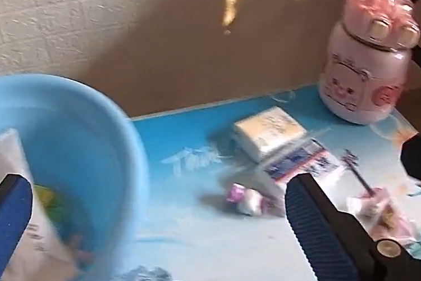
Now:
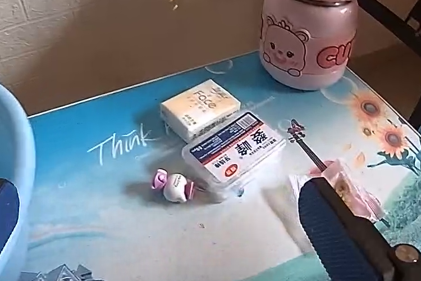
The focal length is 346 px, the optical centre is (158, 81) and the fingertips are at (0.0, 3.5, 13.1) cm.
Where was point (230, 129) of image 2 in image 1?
[299, 153]
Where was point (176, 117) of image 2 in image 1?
[250, 138]
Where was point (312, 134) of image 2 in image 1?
[363, 163]
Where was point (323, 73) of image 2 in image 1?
[375, 110]
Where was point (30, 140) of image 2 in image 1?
[137, 147]
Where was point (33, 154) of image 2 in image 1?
[145, 161]
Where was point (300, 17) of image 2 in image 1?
[363, 59]
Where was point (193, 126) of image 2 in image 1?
[265, 148]
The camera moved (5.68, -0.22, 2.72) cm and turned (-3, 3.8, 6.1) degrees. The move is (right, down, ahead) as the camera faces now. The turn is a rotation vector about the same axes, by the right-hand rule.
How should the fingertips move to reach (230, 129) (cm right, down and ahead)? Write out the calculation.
Match in image 1: (299, 153)
Lens distortion: too large to triangulate
Depth ~ 28.8 cm
Right of the camera = (x - centre x) * depth / focal length = (230 - 158) * 28.8 / 346 = 6.0 cm
Down from the camera = (y - centre y) * depth / focal length = (129 - 81) * 28.8 / 346 = 4.0 cm
Offset = (right, down, depth) - fingertips = (6.0, 4.0, 28.8) - (0.0, 3.5, 13.1) = (6.0, 0.5, 15.7) cm
If I closed now, would that point be between the fingertips? no
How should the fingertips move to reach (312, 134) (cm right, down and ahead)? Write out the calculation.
Match in image 1: (363, 163)
Lens distortion: too large to triangulate
Depth ~ 30.5 cm
Right of the camera ~ 14.7 cm
Down from the camera ~ 5.0 cm
Offset = (right, down, depth) - fingertips = (14.7, 5.0, 30.5) - (0.0, 3.5, 13.1) = (14.7, 1.5, 17.4) cm
If I closed now, would that point be between the fingertips? no
